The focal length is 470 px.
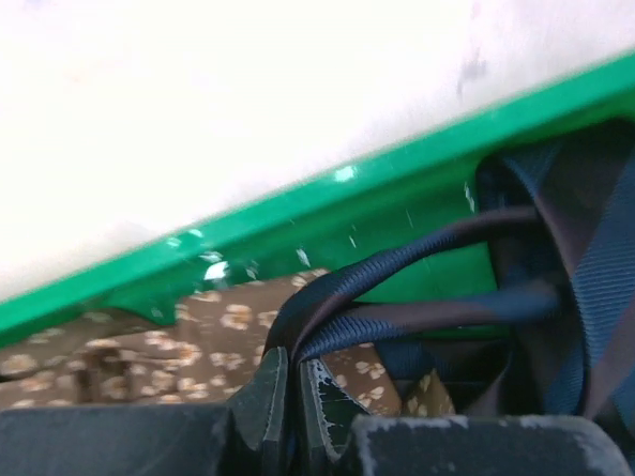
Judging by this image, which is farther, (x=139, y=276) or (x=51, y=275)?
(x=51, y=275)

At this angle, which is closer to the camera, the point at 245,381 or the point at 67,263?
the point at 245,381

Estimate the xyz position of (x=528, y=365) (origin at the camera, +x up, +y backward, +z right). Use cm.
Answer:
(-4.9, -18.0, 8.1)

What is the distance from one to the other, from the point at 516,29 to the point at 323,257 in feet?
0.448

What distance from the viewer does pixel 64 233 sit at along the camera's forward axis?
0.248 metres

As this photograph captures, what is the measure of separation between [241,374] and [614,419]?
0.159 m

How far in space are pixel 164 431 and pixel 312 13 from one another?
0.228 meters

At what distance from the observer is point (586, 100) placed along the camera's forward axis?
0.151 m

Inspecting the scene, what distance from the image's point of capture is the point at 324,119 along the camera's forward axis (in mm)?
226

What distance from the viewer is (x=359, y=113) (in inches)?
8.83

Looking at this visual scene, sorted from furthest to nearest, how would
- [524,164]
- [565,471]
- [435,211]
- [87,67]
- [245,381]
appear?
[87,67] > [435,211] > [245,381] > [524,164] > [565,471]

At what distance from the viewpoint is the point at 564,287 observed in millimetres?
155

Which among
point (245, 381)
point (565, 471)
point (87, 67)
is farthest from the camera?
point (87, 67)

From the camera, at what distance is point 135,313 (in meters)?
0.238

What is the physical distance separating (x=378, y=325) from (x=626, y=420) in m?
0.140

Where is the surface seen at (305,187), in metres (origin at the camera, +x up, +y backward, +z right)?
(0.018, -0.165, -0.004)

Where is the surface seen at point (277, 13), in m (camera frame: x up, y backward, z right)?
(0.110, -0.228, -0.020)

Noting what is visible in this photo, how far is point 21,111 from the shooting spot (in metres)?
0.249

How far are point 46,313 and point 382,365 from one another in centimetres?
14.2

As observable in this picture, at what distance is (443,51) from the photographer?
21.8 cm

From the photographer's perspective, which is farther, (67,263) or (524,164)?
(67,263)

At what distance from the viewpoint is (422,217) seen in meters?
0.221

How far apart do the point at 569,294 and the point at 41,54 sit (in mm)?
277
